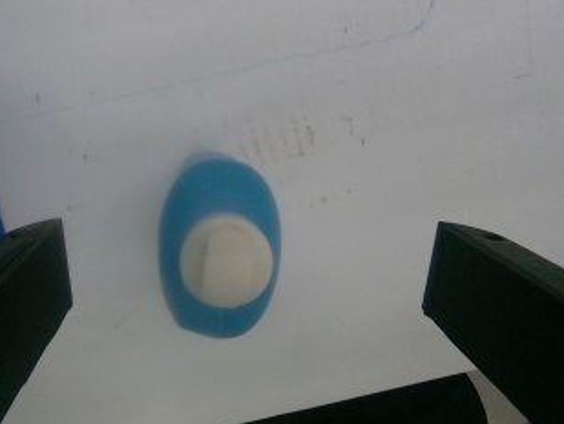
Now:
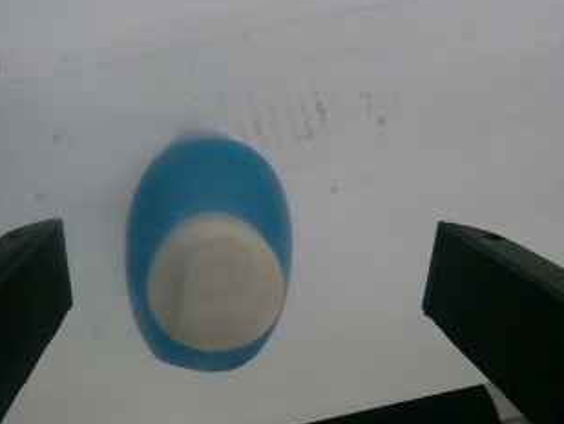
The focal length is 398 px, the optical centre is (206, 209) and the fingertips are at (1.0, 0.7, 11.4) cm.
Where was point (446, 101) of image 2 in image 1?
[418, 123]
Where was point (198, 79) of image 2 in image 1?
[205, 107]
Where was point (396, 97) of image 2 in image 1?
[375, 121]
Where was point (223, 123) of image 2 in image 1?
[227, 144]
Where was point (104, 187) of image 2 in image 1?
[126, 198]
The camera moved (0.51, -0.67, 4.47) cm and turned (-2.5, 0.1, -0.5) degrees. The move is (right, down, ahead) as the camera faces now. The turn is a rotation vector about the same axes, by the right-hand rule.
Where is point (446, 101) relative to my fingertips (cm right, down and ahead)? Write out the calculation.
Match in image 1: (418, 123)
Lens distortion: small
With the camera's turn undone = (418, 123) rotated by (2.5, -0.1, 0.5) degrees = (420, 107)
Shift in x = 420 − 446 = -26 px
Pixels from centre = 420 − 206 = 214 px
Depth = (focal length × move right − pixels from centre × move ahead) ÷ shift = (398 × 0.51 − 214 × 4.47) ÷ (-26) = (202.98 − 956.58) ÷ (-26) = -753.6 ÷ (-26) = 29.0 cm
Right of the camera ≈ 17.7 cm
Down from the camera ≈ -7.9 cm
Offset = (right, down, depth) − fingertips = (17.7, -7.9, 29.0) − (1.0, 0.7, 11.4) = (16.7, -8.6, 17.6) cm
Between the fingers? no
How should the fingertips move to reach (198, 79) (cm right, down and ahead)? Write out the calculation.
Match in image 1: (205, 107)
Lens distortion: small
With the camera's turn undone = (205, 107) rotated by (2.5, -0.1, 0.5) degrees = (205, 88)
Shift in y = 88 − 79 = 9 px, too small to triangulate
Depth ≈ 27.7 cm
Right of the camera = (x − centre x) × depth ÷ focal length = (198 − 206) × 27.7 ÷ 398 = -0.6 cm
Down from the camera = (y − centre y) × depth ÷ focal length = (79 − 209) × 27.7 ÷ 398 = -9.0 cm
Offset = (right, down, depth) − fingertips = (-0.6, -9.0, 27.7) − (1.0, 0.7, 11.4) = (-1.6, -9.7, 16.3) cm
Between the fingers? no
